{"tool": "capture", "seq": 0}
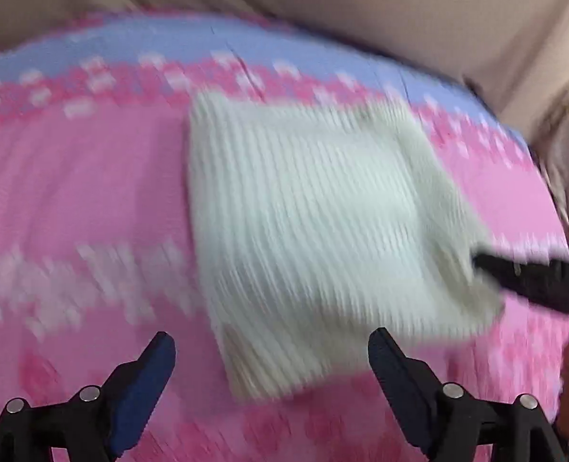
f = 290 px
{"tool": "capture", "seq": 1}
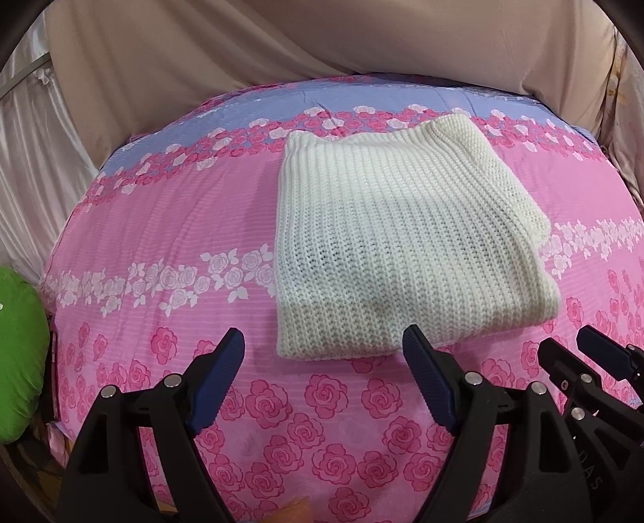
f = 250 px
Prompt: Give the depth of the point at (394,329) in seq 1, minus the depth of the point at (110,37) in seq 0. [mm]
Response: -161 millimeters

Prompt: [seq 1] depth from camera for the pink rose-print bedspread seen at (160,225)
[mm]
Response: 281 millimeters

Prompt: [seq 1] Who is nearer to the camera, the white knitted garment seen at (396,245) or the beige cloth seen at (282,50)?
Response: the white knitted garment

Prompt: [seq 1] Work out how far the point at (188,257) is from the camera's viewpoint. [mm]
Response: 246 millimeters

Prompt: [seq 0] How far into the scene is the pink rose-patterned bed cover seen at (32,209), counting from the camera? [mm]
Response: 170 millimeters

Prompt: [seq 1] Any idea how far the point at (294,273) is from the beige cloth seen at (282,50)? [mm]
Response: 550 millimeters

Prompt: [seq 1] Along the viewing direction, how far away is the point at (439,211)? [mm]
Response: 166 millimeters

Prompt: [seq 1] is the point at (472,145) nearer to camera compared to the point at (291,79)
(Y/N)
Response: Y

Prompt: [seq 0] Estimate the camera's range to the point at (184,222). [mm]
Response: 207 millimeters

